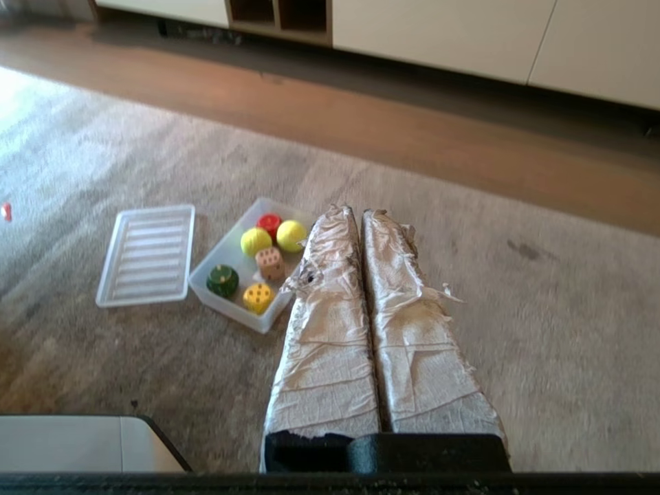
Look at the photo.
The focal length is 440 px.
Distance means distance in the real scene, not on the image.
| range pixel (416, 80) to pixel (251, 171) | 698 mm |
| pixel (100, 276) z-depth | 972 mm |
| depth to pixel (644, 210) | 1109 mm |
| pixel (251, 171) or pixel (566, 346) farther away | Pixel (251, 171) |
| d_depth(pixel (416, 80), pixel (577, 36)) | 369 mm |
